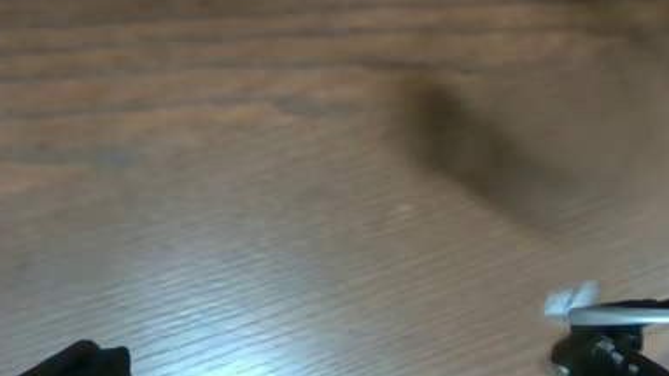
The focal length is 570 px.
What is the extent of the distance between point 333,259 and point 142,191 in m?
0.09

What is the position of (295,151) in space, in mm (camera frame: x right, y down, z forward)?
(-17, -17, 256)

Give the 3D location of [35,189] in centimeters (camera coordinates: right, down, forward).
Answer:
(-11.6, 0.1, 22.3)

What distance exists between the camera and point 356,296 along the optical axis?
27.0 cm

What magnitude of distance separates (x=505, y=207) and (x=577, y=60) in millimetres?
91

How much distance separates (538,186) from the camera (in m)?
0.30

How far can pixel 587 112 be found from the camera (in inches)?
12.18

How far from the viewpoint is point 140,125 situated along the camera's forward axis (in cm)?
23.4

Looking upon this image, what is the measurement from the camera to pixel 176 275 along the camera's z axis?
242 mm

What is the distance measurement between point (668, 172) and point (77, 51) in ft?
1.06

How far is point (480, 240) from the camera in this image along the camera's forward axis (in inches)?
11.47

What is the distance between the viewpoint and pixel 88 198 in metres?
0.23

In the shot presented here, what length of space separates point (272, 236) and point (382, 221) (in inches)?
2.12

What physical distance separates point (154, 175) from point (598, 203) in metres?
0.24

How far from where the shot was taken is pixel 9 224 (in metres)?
0.22

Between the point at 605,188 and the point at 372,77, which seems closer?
the point at 372,77

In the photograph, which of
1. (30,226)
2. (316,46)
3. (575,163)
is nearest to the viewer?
(30,226)

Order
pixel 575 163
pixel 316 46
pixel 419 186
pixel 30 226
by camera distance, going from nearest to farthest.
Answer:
pixel 30 226 < pixel 316 46 < pixel 419 186 < pixel 575 163

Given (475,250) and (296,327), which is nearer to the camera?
(296,327)

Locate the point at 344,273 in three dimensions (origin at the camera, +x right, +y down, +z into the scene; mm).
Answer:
(5, 40, 268)

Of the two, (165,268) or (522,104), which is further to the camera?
(522,104)

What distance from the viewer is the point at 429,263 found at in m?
0.28

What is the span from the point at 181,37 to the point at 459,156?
0.14 metres
